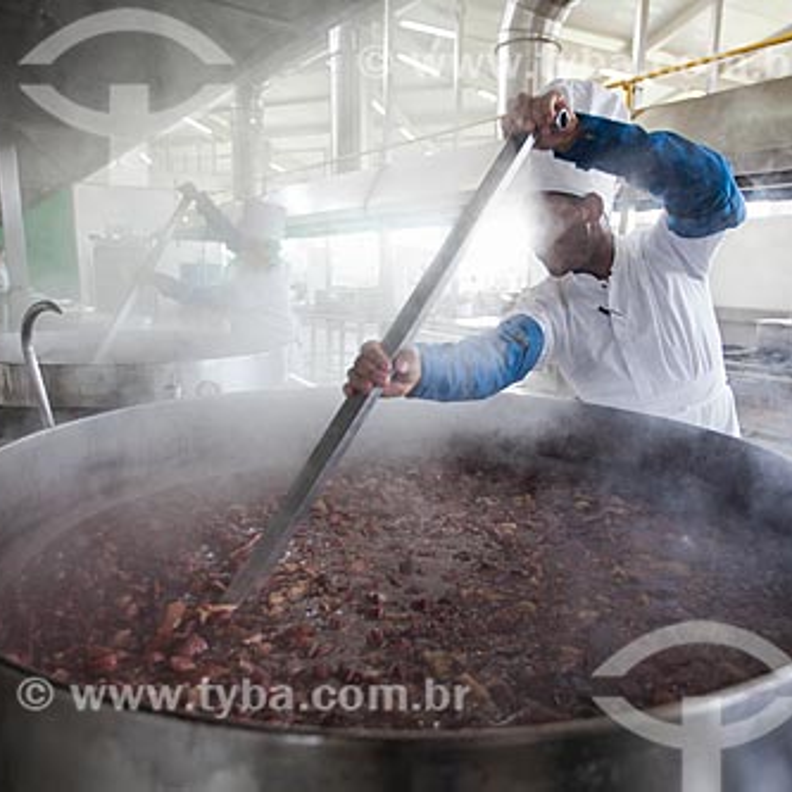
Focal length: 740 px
- How far is the point at (657,474) from where the picture was taken?
1) 80 centimetres
2) 312 centimetres
3) 40 centimetres
4) 158 centimetres
- 4
- How far is the white chef coat seen at (640,331) from where the picture was taken?
1) 733 centimetres
2) 1527 centimetres
3) 169 centimetres
4) 352 centimetres
- 3
- How far is the blue sleeve seen at (664,172) from where the picture was taken?
1) 84 centimetres
2) 141 centimetres
- 2
